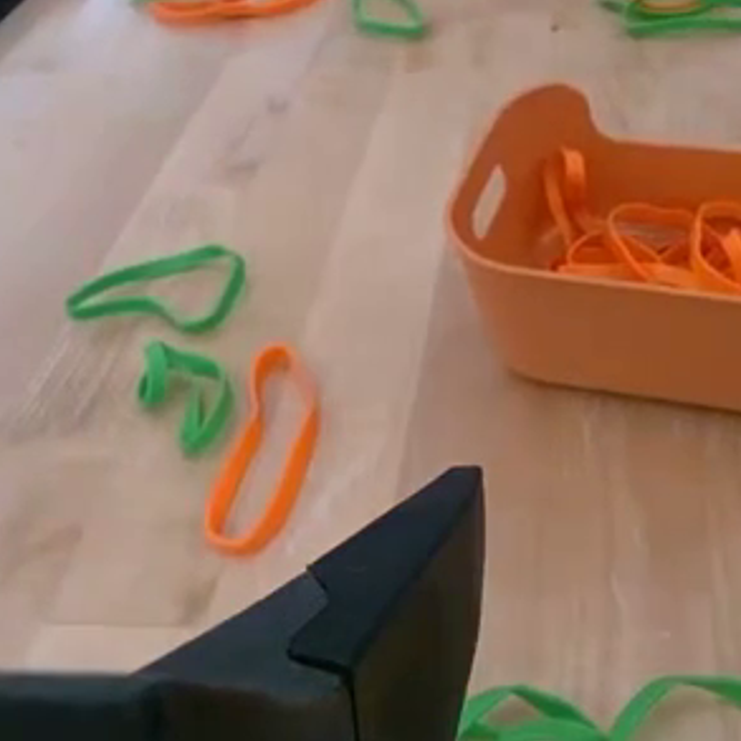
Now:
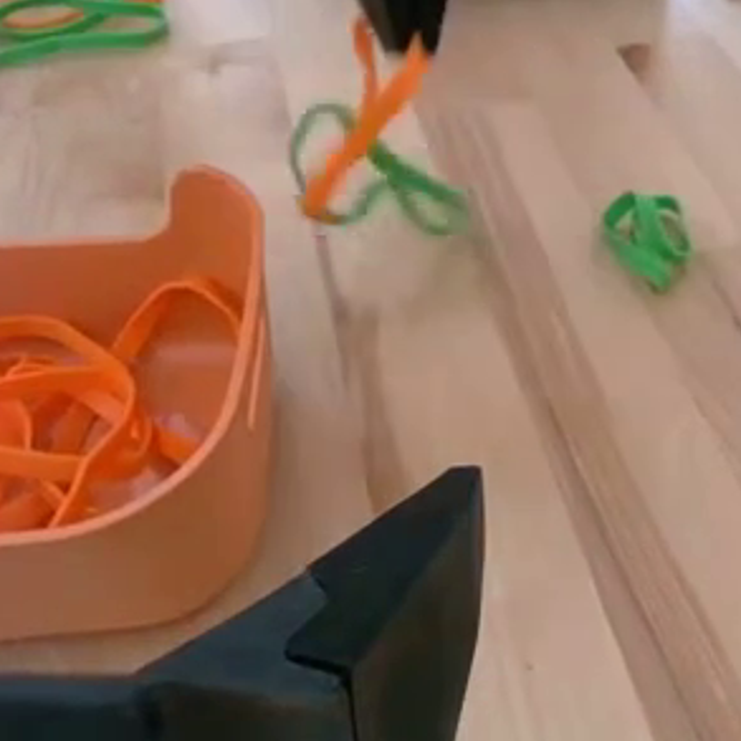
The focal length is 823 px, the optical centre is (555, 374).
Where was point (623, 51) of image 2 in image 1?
out of view
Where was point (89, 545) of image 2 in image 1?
out of view
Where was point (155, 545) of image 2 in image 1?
out of view
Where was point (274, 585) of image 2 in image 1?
out of view
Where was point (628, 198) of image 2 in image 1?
out of view
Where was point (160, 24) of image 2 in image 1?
out of view
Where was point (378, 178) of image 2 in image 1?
out of view
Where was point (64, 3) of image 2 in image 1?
out of view
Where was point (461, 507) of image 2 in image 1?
on the gripper
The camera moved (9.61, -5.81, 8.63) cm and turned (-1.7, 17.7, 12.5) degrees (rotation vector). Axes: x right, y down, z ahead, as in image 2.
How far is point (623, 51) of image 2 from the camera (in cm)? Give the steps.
Match in image 1: out of view, so can't triangulate
Estimated depth ≈ 35.5 cm
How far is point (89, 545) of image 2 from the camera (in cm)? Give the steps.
Match in image 1: out of view, so can't triangulate
Estimated depth ≈ 14.1 cm
